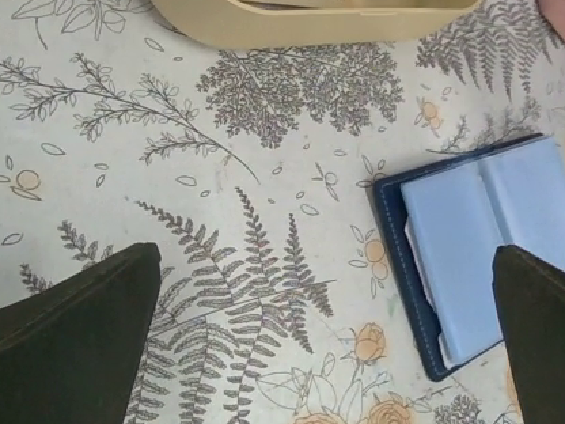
In this photo, does the surface at (x=311, y=144) lie less than 200 millimeters from the point the shot was taken from?
nope
I want to know how far the surface at (x=304, y=21) is from the camera.
approximately 240 millimeters
Please tell me the depth of the surface at (x=355, y=401) as seen from the camera.
approximately 263 millimeters
What's the camera depth reading for the surface at (x=231, y=398)?
approximately 234 millimeters
How long would a straight line from the surface at (x=304, y=21) to the surface at (x=110, y=375) be?
approximately 169 millimeters
Compute the depth of the surface at (x=340, y=97) in camera coordinates.
approximately 293 millimeters
Tell me if the surface at (x=515, y=184) is farther away than the surface at (x=110, y=375).
yep
